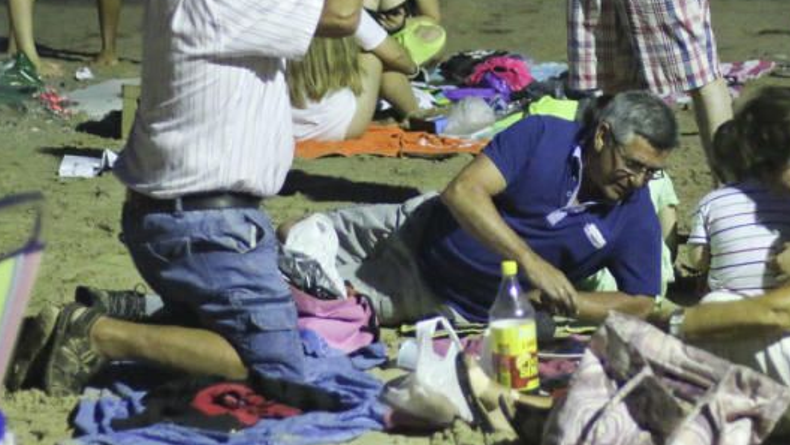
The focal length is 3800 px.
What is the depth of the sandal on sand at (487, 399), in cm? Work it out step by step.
Edges: (466, 351), (504, 435)
Real span ~ 22.8 cm
Span in the image = sqrt((504 - 466)**2 + (435 - 351)**2) = 92 px
Distance from the camera = focal length * real span / span in the image = 3800 * 22.8 / 92 = 941.7 cm
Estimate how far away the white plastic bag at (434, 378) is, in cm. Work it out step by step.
Edges: (437, 316), (437, 427)
Real span ~ 27.6 cm
Span in the image = 427 - 316 = 111 px
Distance from the camera = focal length * real span / span in the image = 3800 * 27.6 / 111 = 944.9 cm
